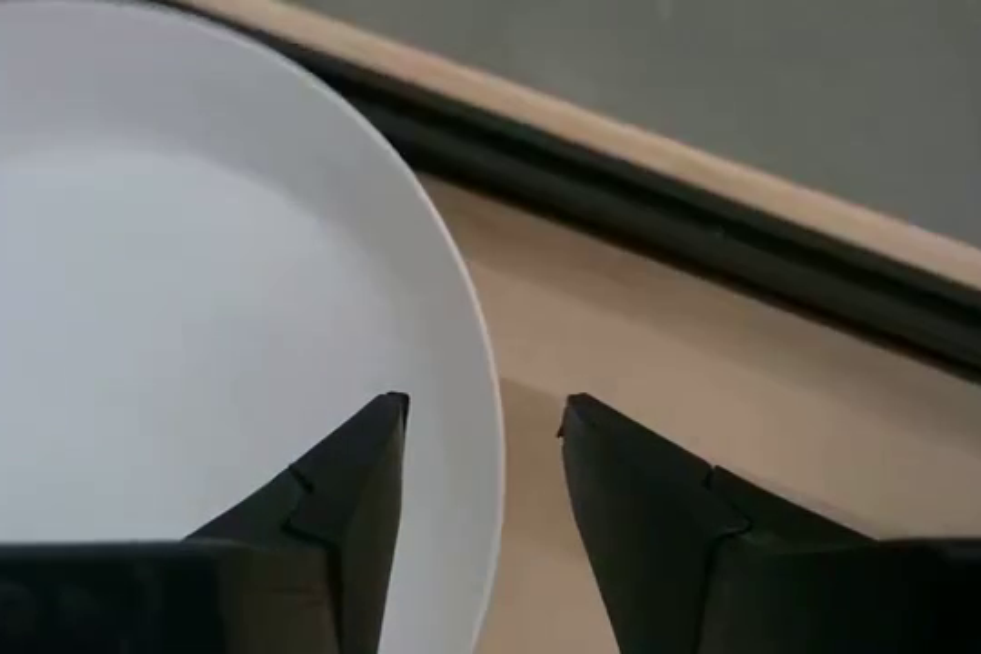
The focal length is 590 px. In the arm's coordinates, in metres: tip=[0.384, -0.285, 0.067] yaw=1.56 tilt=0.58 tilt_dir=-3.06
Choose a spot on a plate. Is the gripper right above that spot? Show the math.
Plate: at (166, 275)
Where the gripper would land: (491, 436)
Offset right in the image ≈ -0.105 m
Offset up in the image ≈ 0.052 m
Image right, in the arm's axes = (cos(yaw), sin(yaw)) = (cos(1.56), sin(1.56)) = (0.011, 1.000)
Image up, in the arm's axes = (-sin(yaw), cos(yaw)) = (-1.000, 0.011)
Move = offset right × image right + offset up × image up = -0.105 × (0.011, 1.000) + 0.052 × (-1.000, 0.011) = (-0.053, -0.104) m
Target = tip + move = (0.384, -0.285) + (-0.053, -0.104) = (0.331, -0.389) m
Length of the move = √((-0.053)² + (-0.104)²) = 0.117 m
Lined up (within 0.02 m)? 0.117 ≥ 0.02, so no
